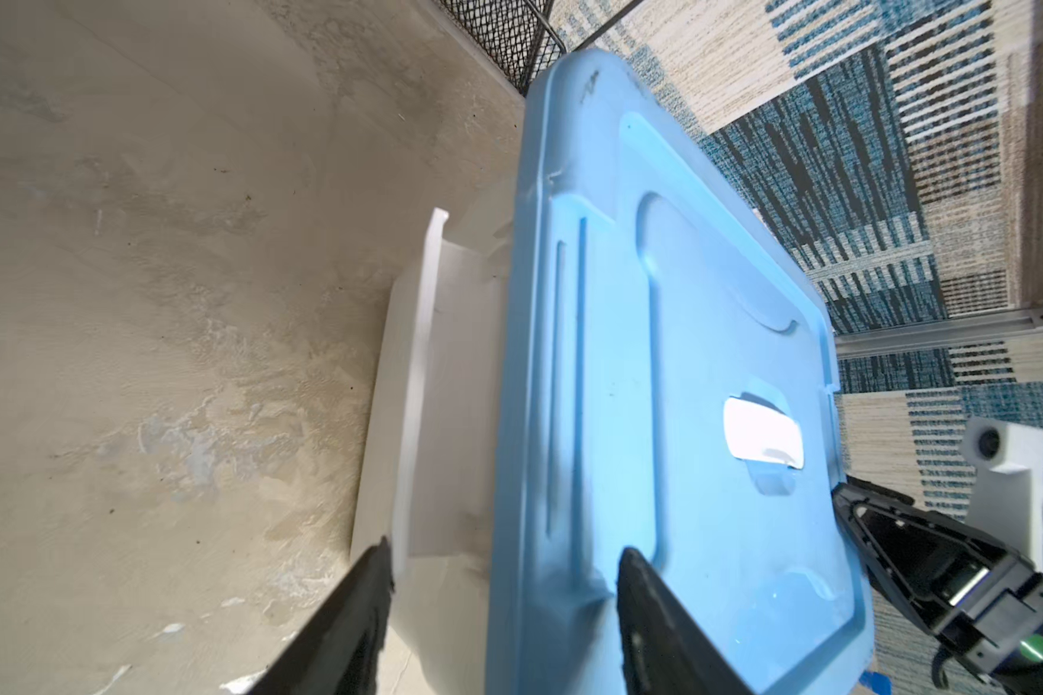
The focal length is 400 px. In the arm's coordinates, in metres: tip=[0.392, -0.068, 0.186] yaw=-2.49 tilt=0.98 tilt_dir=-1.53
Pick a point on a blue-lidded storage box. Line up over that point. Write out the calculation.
Blue-lidded storage box: pixel (668, 314)
Going straight down, the gripper lands at: (502, 573)
Error right in the image ≈ 0.074 m
Error up in the image ≈ 0.074 m
Image right, in the arm's axes = (cos(yaw), sin(yaw)) = (cos(-2.49), sin(-2.49)) = (-0.795, -0.606)
Image up, in the arm's axes = (-sin(yaw), cos(yaw)) = (0.606, -0.795)
Move = error right × image right + error up × image up = 0.074 × (-0.795, -0.606) + 0.074 × (0.606, -0.795) = (-0.014, -0.104) m
New position = tip + move = (0.392, -0.068) + (-0.014, -0.104) = (0.378, -0.172) m
Length of the move = √((-0.014)² + (-0.104)²) = 0.105 m
Lined up already (within 0.02 m)? 0.105 ≥ 0.02, so no
